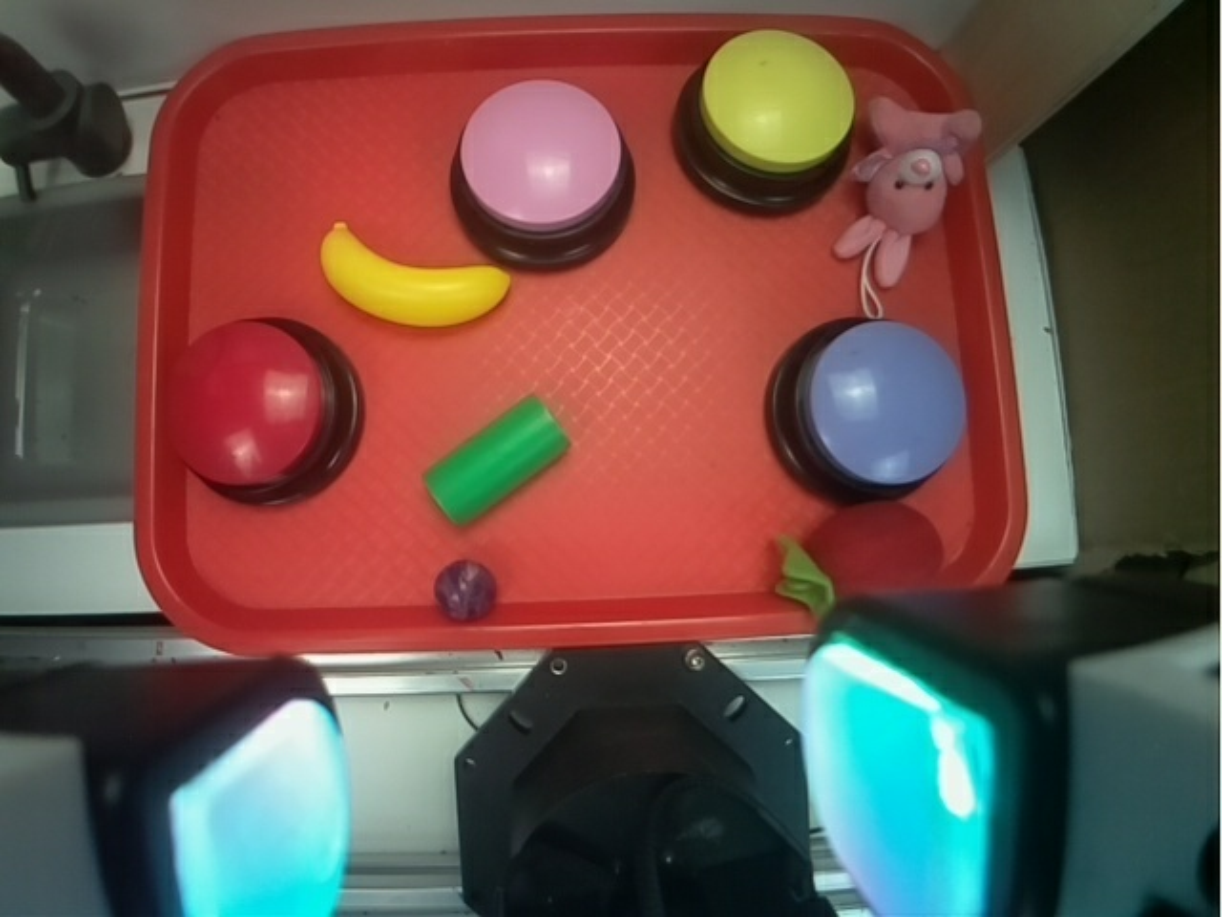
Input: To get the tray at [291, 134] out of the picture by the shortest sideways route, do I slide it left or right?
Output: Left.
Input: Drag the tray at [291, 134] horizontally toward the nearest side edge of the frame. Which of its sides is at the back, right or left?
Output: Right.
